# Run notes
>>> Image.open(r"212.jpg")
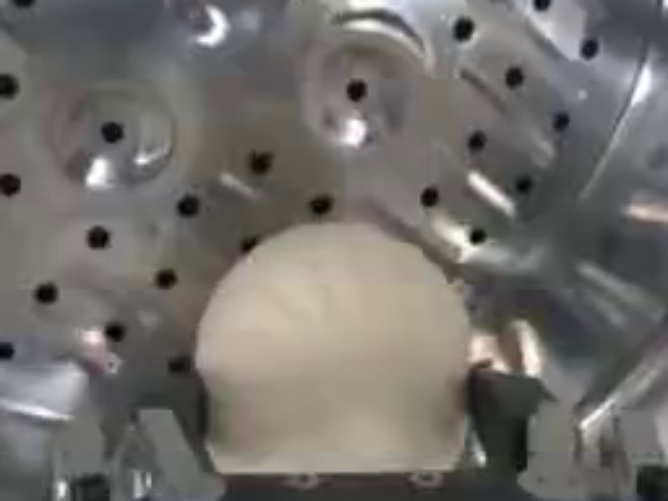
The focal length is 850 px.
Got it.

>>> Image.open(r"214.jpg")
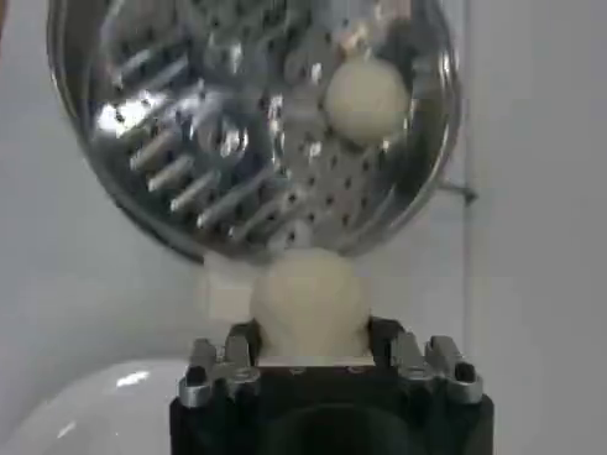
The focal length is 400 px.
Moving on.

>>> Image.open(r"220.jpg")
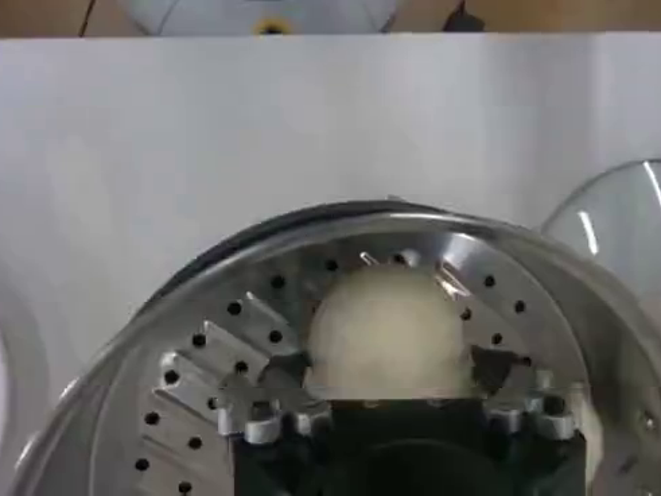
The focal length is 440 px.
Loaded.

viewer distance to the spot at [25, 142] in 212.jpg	0.229 m.
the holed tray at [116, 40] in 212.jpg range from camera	0.224 m.
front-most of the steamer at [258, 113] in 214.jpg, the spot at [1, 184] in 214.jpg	The steamer at [258, 113] in 214.jpg.
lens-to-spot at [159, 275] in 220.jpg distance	0.361 m.
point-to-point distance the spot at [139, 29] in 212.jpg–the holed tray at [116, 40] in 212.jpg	0.007 m.
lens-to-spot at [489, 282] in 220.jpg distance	0.240 m.
